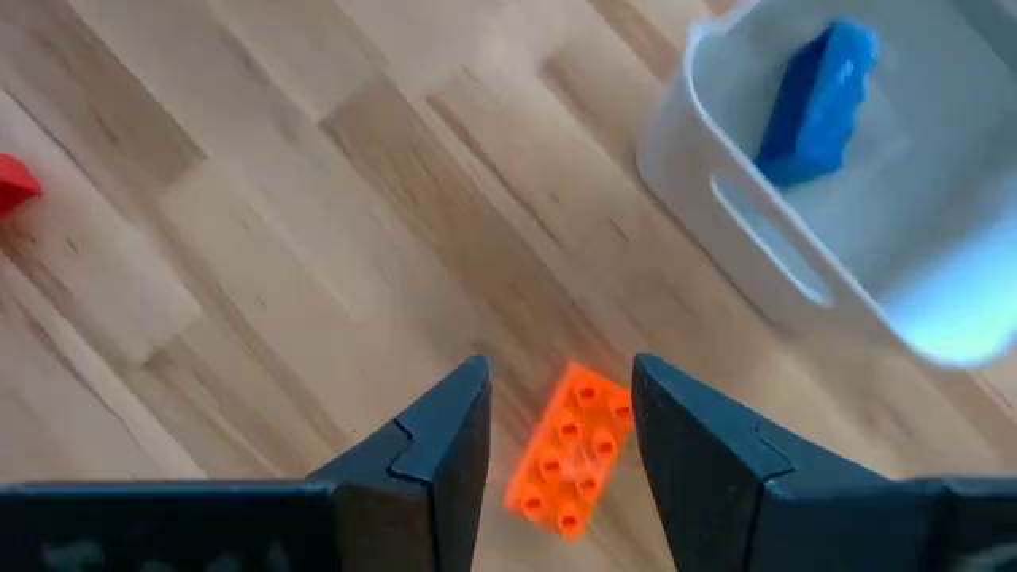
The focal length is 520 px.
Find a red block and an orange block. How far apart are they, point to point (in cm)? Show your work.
Red block: pixel (19, 185), depth ≈ 20.7 cm
Orange block: pixel (577, 442), depth ≈ 20.7 cm
Difference in the image plane ≈ 24.8 cm
Depth difference = 20.7 − 20.7 = 0.0 cm
Total distance = √(difference in the image plane² + depth difference²) = √(24.8² + 0.0²) = 24.8 cm
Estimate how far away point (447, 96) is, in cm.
23.6
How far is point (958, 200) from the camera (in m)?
0.24
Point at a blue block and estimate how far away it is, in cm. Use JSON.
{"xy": [820, 96], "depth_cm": 21.4}
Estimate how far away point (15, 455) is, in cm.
20.9
